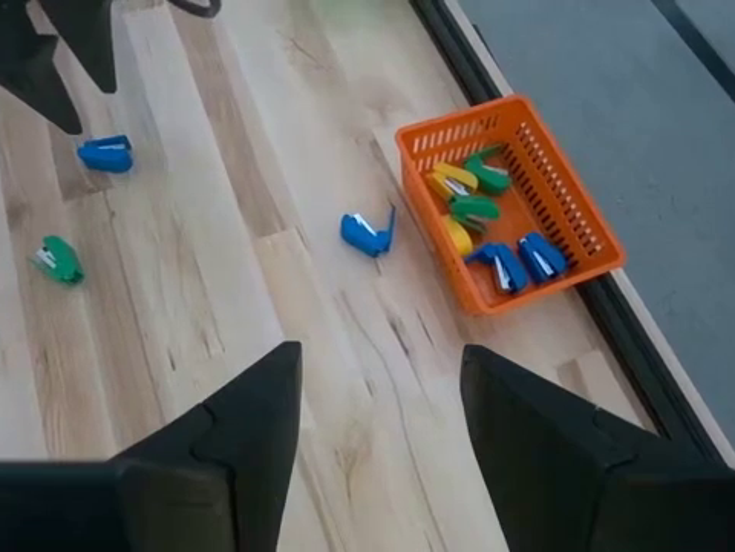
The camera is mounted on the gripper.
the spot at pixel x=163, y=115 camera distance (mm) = 423
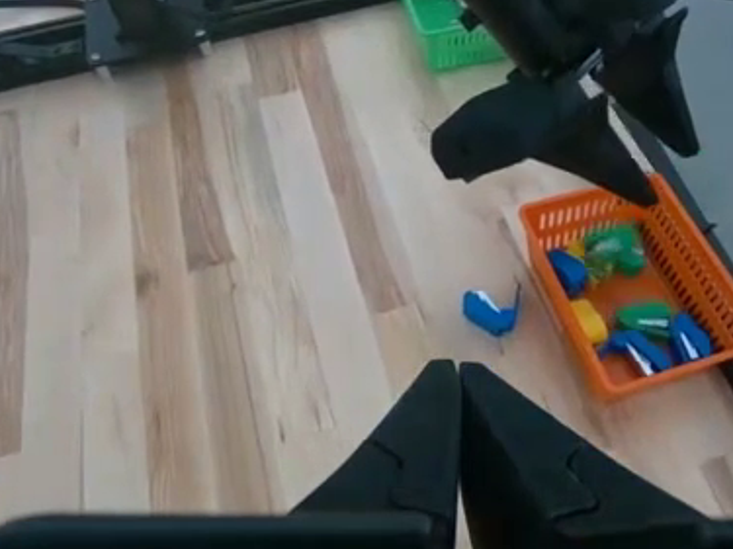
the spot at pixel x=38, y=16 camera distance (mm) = 732
